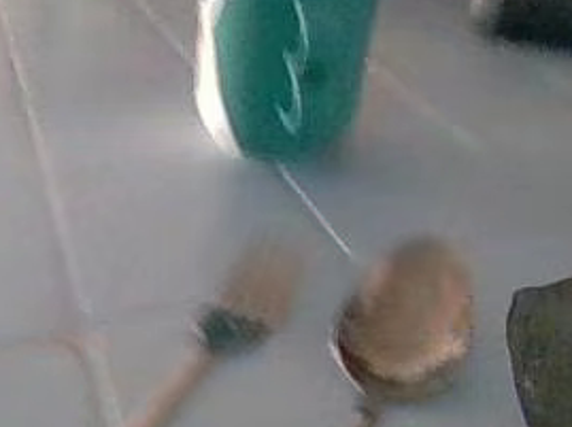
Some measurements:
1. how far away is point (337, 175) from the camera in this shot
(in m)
Its depth is about 0.401 metres.
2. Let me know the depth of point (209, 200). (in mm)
Close to 366 millimetres.
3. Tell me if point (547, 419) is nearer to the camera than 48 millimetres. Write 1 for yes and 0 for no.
0
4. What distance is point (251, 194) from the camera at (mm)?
375 millimetres from the camera.
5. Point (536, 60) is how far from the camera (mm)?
Somewhere near 588 millimetres.
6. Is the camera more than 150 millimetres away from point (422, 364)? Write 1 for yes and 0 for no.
1
